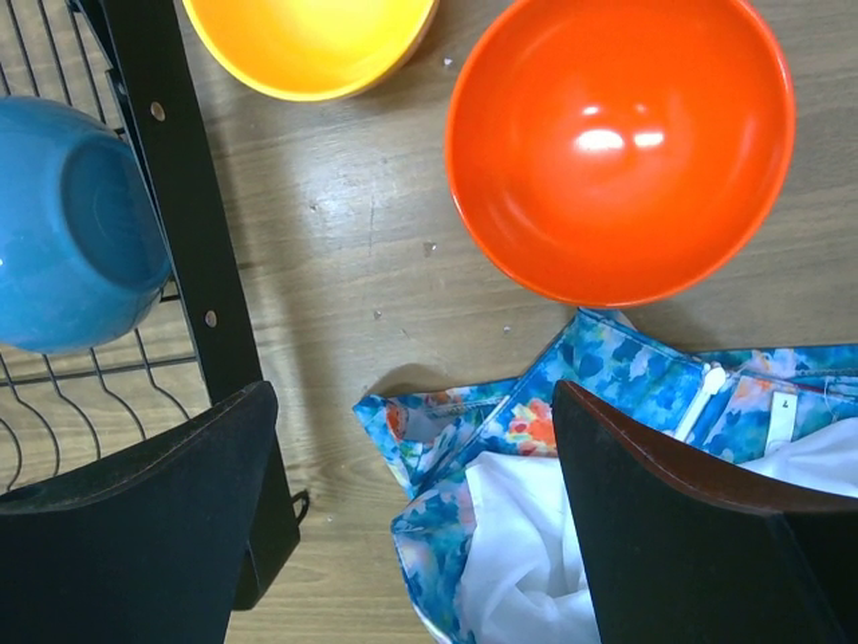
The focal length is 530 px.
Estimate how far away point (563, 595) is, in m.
0.253
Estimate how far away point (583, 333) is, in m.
0.238
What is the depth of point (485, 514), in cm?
25.5
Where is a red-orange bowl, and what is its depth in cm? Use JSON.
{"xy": [617, 148], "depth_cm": 21.4}
